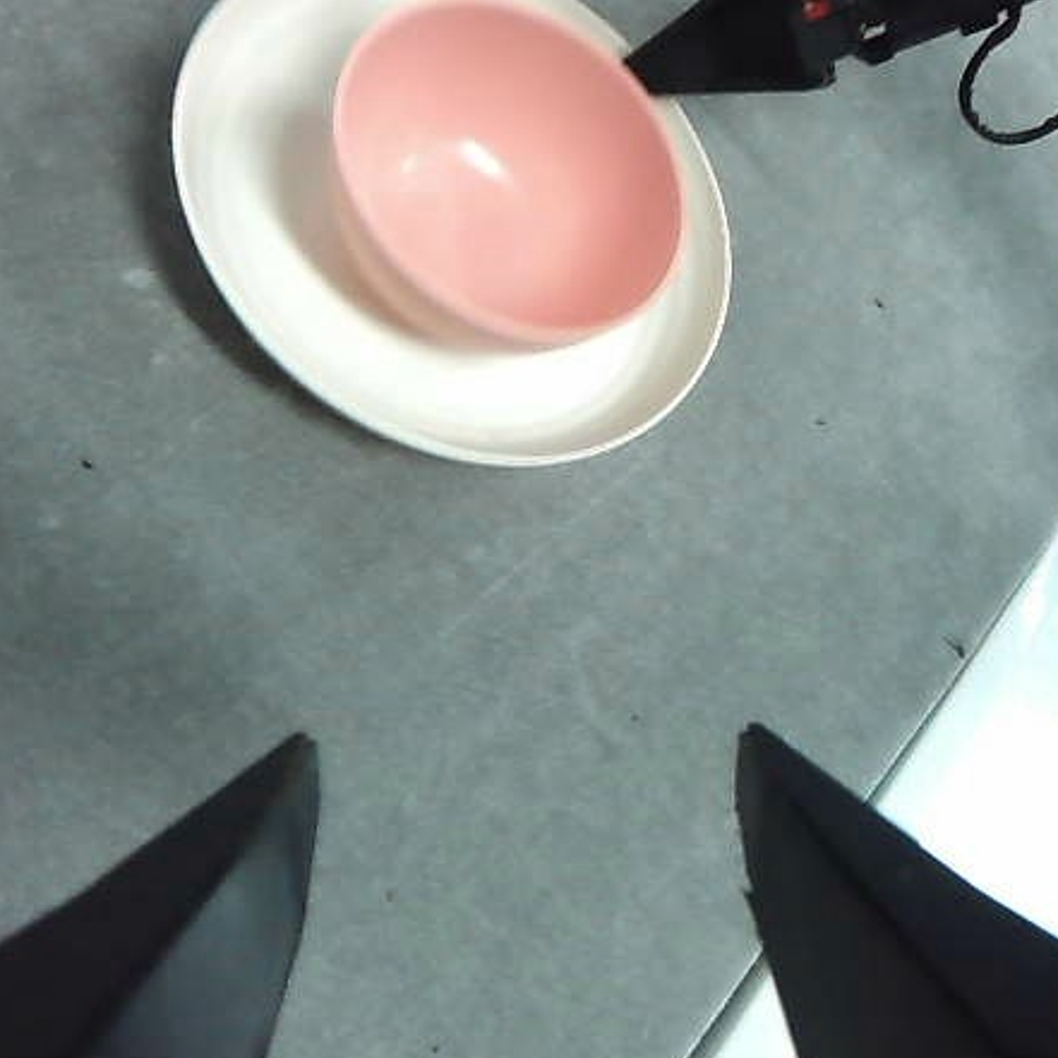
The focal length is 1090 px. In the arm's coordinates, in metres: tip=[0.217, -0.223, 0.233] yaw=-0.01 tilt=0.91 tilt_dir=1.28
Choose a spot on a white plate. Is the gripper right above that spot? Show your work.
White plate: pixel (269, 49)
Where the gripper would land: (272, 963)
Error right in the image ≈ -0.040 m
Error up in the image ≈ 0.301 m
Image right, in the arm's axes = (cos(yaw), sin(yaw)) = (cos(-0.01), sin(-0.01)) = (1.000, -0.010)
Image up, in the arm's axes = (-sin(yaw), cos(yaw)) = (0.010, 1.000)
Move = error right · image right + error up · image up = -0.040 · (1.000, -0.010) + 0.301 · (0.010, 1.000) = (-0.037, 0.301) m
New position = tip + move = (0.217, -0.223) + (-0.037, 0.301) = (0.180, 0.078) m
Distance to move = √((-0.037)² + 0.301²) = 0.303 m
Lined up (within 0.02 m)? 0.303 ≥ 0.02, so no
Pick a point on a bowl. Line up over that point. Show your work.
Bowl: pixel (509, 193)
Where the gripper would land: (272, 963)
Error right in the image ≈ 0.056 m
Error up in the image ≈ 0.276 m
Image right, in the arm's axes = (cos(yaw), sin(yaw)) = (cos(-0.01), sin(-0.01)) = (1.000, -0.010)
Image up, in the arm's axes = (-sin(yaw), cos(yaw)) = (0.010, 1.000)
Move = error right · image right + error up · image up = 0.056 · (1.000, -0.010) + 0.276 · (0.010, 1.000) = (0.059, 0.275) m
New position = tip + move = (0.217, -0.223) + (0.059, 0.275) = (0.276, 0.052) m
Distance to move = √(0.059² + 0.275²) = 0.281 m
Lined up to begin with (within 0.02 m)? 0.281 ≥ 0.02, so no
